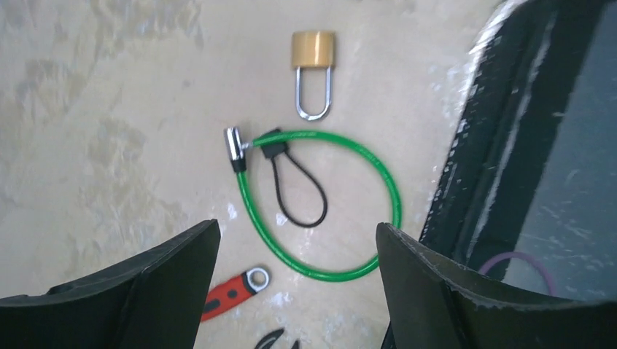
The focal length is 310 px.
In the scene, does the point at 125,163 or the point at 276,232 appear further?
the point at 125,163

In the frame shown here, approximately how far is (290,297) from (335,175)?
177mm

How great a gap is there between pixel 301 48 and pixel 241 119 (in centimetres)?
12.4

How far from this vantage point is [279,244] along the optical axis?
0.426 m

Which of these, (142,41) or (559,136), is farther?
(142,41)

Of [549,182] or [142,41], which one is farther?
[142,41]

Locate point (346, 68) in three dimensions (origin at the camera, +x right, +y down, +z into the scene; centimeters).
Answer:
(5.1, -14.1, 41.5)

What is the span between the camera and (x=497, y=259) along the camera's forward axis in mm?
382

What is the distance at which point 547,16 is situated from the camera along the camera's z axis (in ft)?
1.235

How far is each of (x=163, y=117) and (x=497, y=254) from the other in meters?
0.482

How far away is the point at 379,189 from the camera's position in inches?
16.09

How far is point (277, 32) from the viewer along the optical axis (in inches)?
16.81

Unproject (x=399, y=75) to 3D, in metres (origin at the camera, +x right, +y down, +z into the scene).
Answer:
(0.118, -0.129, 0.406)

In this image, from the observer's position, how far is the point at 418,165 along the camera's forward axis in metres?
0.402

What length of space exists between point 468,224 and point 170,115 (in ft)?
1.403

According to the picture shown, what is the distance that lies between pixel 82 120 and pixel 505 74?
23.10 inches

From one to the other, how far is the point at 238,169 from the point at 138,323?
1.084 ft

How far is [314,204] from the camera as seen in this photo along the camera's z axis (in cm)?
41.9

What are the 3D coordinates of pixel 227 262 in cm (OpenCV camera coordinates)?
(-11.3, 12.2, 43.5)

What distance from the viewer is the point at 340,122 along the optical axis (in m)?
0.416

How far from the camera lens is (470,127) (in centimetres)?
39.1
